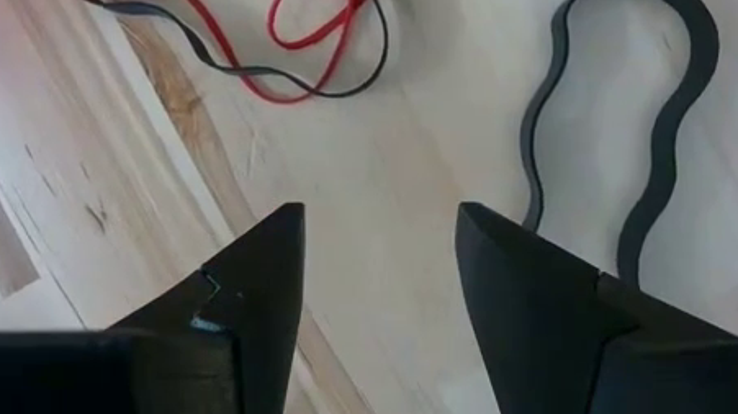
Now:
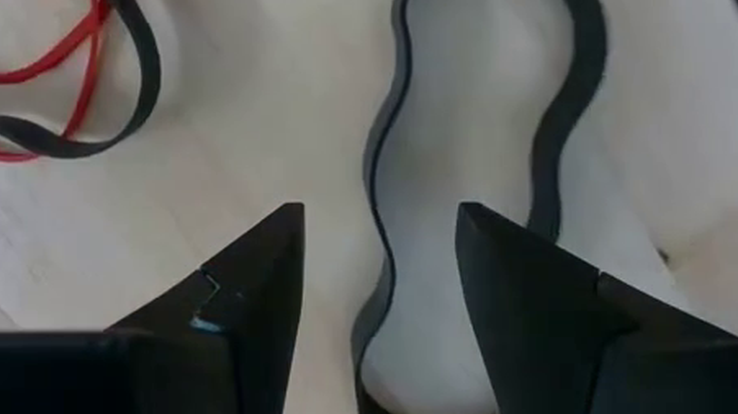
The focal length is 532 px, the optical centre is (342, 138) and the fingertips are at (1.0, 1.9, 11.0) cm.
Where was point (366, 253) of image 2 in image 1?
[520, 192]
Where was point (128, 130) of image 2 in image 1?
[357, 89]
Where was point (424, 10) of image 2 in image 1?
[579, 21]
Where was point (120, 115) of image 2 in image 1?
[353, 79]
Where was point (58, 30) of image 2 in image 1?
[322, 19]
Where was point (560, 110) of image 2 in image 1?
[677, 101]
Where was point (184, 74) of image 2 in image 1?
[401, 55]
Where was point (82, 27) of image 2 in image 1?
[339, 17]
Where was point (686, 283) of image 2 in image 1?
out of view
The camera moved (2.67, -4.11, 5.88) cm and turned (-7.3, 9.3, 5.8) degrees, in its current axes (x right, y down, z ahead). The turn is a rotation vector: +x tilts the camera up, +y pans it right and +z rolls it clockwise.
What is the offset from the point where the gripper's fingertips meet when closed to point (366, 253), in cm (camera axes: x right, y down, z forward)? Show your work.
Same point in image 1: (520, 192)
Lens distortion: small
With the camera's turn undone = (520, 192) rotated by (7.3, -9.3, -5.8) degrees = (429, 110)
Shift in y = 110 − 253 = -143 px
Pixels from centre = 110 − 138 = -28 px
Depth = (focal length × move down − pixels from centre × move ahead) ÷ shift = (532 × (-4.11) − (-28) × 5.88) ÷ (-143) = (-2186.52 − (-164.64)) ÷ (-143) = -2021.88 ÷ (-143) = 14.1 cm
Right of the camera = (x − centre x) × depth ÷ focal length = (366 − 342) × 14.1 ÷ 532 = 0.6 cm
Down from the camera = (y − centre y) × depth ÷ focal length = (253 − 138) × 14.1 ÷ 532 = 3.0 cm
From the fingertips = (right, down, depth) − fingertips = (0.6, 3.0, 14.1) − (1.0, 1.9, 11.0) = (-0.4, 1.1, 3.1) cm
Between the fingers? no
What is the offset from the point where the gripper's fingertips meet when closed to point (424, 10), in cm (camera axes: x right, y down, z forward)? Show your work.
Same point in image 1: (579, 21)
Lens distortion: small
With the camera's turn undone = (579, 21) rotated by (7.3, -9.3, -5.8) degrees = (473, -63)
Shift in y = -63 − 10 = -73 px
Pixels from centre = -63 − 138 = -201 px
Depth = (focal length × move down − pixels from centre × move ahead) ÷ shift = (532 × (-4.11) − (-201) × 5.88) ÷ (-73) = (-2186.52 − (-1181.88)) ÷ (-73) = -1004.64 ÷ (-73) = 13.8 cm
Right of the camera = (x − centre x) × depth ÷ focal length = (424 − 342) × 13.8 ÷ 532 = 2.1 cm
Down from the camera = (y − centre y) × depth ÷ focal length = (10 − 138) × 13.8 ÷ 532 = -3.3 cm
From the fingertips = (right, down, depth) − fingertips = (2.1, -3.3, 13.8) − (1.0, 1.9, 11.0) = (1.1, -5.2, 2.8) cm
Between the fingers? no
